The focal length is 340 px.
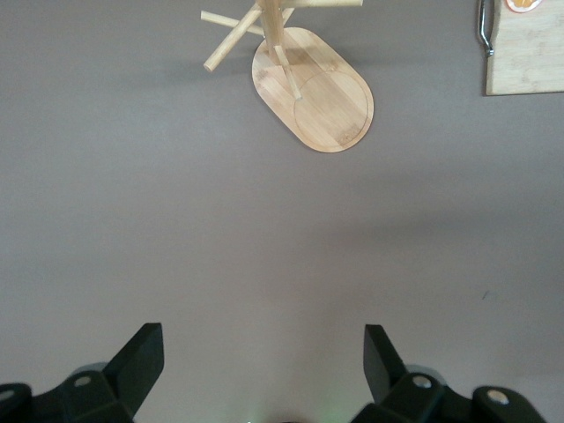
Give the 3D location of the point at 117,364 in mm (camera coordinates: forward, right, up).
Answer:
(117, -58, -51)

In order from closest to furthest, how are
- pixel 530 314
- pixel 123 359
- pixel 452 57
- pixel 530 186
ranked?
pixel 123 359
pixel 452 57
pixel 530 186
pixel 530 314

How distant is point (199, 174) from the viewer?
0.587 metres

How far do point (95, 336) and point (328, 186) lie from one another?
1.728ft

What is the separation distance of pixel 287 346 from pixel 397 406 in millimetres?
594

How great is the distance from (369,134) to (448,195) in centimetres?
17.3

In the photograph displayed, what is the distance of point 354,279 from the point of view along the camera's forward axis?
0.620 m

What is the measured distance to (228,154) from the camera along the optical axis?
58.0cm

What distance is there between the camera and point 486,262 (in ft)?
2.000

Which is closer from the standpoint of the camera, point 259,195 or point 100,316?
point 259,195

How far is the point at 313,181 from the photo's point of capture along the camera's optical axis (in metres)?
0.586

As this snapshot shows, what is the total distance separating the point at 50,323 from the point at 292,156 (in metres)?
0.560

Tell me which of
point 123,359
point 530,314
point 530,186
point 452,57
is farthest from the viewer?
point 530,314

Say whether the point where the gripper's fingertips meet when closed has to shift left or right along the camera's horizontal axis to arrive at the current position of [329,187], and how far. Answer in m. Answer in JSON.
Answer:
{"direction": "right", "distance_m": 0.086}

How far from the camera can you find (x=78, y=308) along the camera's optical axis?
642 millimetres

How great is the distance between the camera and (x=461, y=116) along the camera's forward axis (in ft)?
1.839

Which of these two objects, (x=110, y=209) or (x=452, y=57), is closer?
(x=452, y=57)

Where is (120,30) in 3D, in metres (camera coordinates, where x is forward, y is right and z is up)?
(0.543, -0.264, 0.297)

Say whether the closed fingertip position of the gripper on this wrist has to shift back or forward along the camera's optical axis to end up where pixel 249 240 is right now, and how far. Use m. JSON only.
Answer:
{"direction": "forward", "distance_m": 0.445}

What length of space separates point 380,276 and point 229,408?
40.1cm

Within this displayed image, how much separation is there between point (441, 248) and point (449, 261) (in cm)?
2.9

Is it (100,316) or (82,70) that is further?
(100,316)

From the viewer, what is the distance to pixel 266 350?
2.141 ft

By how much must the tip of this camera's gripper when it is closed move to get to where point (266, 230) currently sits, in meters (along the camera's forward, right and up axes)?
(0.441, -0.022, 0.036)

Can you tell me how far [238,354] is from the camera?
65.5 cm

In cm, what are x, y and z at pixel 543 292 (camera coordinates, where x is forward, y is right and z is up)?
(61.9, 47.2, -14.0)

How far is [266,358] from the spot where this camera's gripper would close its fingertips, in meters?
0.536
